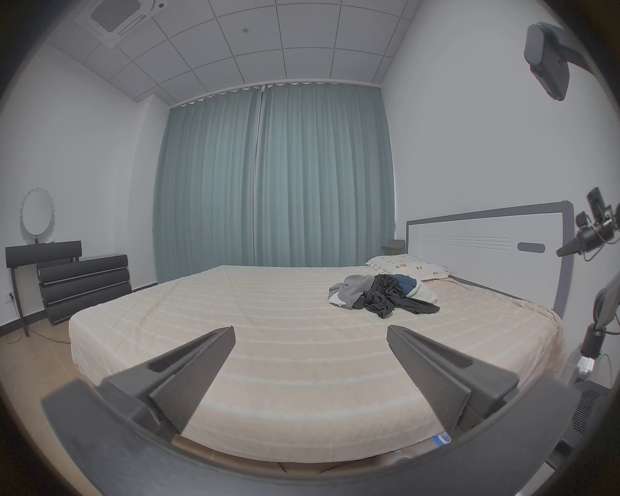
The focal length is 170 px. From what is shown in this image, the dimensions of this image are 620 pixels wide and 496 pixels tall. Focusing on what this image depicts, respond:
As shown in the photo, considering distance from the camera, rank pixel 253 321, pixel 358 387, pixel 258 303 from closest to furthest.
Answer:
pixel 358 387, pixel 253 321, pixel 258 303

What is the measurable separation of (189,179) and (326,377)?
2.546 metres

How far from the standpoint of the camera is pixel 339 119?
1803 mm

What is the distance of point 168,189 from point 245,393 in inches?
105.83

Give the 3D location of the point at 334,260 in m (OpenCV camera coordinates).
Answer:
(0.291, 0.148, 1.924)

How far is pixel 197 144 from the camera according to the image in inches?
71.45

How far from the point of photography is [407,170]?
1532 mm

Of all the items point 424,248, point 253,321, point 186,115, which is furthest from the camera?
point 186,115

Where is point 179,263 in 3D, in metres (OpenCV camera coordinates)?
(-1.762, 0.215, 1.928)

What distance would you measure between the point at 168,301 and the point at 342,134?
231.7 cm

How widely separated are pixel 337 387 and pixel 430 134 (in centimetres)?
174.7

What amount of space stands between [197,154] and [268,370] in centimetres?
257.7

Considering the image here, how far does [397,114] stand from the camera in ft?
4.923

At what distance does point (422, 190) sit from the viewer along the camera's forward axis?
4.262 feet

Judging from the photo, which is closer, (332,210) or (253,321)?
(253,321)

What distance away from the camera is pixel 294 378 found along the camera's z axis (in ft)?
1.017

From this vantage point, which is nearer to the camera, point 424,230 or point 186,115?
point 424,230

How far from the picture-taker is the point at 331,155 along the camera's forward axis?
1838 millimetres

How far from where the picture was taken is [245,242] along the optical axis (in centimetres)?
190.3

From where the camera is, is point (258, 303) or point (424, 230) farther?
point (424, 230)

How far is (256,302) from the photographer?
2.422 feet

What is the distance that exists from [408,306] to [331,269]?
3.055 ft

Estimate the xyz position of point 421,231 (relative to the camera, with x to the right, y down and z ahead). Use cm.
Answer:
(101.5, -14.3, 132.8)
